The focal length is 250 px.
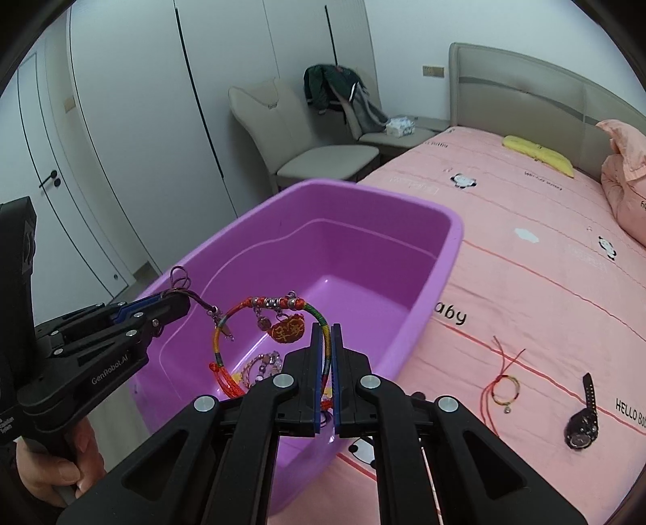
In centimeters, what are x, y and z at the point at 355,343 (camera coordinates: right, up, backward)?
(4.6, -10.2, -35.9)

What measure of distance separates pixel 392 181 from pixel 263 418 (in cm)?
77.7

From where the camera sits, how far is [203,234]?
1155 mm

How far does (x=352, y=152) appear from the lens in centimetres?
105.4

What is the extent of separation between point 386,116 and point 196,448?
1.524 meters

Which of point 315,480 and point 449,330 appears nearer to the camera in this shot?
point 315,480

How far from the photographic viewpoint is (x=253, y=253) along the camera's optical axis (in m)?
0.332

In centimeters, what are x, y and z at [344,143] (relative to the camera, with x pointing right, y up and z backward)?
(13.7, 95.7, -162.1)

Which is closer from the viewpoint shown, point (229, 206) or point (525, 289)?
point (525, 289)

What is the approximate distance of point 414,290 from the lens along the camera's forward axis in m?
0.350

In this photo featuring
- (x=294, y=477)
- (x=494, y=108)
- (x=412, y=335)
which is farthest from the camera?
(x=494, y=108)

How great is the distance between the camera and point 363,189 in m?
0.321

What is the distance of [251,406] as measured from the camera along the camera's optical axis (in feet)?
0.215

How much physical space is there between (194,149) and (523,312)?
129.0 centimetres

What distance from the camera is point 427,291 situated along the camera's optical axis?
7.14 inches

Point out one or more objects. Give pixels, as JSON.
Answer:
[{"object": "rainbow braided bracelet", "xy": [217, 341]}]

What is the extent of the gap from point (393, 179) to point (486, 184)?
336 mm

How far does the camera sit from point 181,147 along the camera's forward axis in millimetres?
864
